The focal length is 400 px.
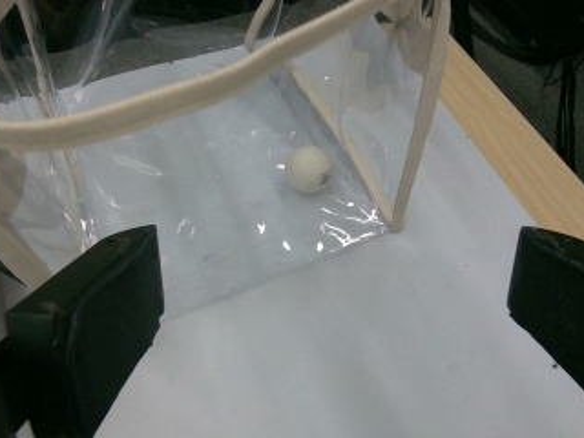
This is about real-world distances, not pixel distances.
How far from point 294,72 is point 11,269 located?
12.89 inches

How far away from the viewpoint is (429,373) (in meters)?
0.289

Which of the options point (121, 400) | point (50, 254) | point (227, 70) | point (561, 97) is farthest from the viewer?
point (561, 97)

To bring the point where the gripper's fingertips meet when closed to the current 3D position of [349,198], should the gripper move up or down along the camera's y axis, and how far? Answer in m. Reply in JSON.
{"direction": "up", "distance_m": 0.025}

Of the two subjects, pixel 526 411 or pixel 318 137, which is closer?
pixel 526 411

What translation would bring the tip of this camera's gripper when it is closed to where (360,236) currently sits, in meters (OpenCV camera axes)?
(0.047, 0.008, 0.227)

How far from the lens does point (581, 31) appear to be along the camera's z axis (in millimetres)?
1335

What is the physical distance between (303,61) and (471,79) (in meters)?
0.203

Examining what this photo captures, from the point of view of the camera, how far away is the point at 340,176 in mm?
367

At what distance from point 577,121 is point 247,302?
1.437 m

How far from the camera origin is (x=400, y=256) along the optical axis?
0.331 metres

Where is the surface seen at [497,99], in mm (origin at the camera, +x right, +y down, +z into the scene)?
(237, -138, 450)

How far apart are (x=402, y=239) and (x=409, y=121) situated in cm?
10.3

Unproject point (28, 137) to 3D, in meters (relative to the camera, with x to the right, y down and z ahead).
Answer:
(-0.072, -0.022, 0.110)

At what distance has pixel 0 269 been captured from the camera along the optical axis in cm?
21.7

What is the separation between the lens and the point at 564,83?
4.418 ft

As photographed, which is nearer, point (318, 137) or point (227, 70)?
point (227, 70)

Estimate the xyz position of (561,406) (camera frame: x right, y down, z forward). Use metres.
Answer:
(0.196, 0.136, 0.282)

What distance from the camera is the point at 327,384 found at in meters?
0.282

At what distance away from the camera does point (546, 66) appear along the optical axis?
4.581 ft

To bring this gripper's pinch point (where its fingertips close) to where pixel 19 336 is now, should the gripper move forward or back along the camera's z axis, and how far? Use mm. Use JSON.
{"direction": "back", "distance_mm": 54}

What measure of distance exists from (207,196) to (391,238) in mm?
164

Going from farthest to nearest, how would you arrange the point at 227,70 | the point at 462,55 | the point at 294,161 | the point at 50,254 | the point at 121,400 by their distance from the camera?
the point at 462,55, the point at 294,161, the point at 121,400, the point at 50,254, the point at 227,70

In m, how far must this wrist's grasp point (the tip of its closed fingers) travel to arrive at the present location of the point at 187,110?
0.062

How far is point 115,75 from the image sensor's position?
0.405 meters

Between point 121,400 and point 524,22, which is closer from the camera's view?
point 121,400

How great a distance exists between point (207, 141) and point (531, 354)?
32.8 centimetres
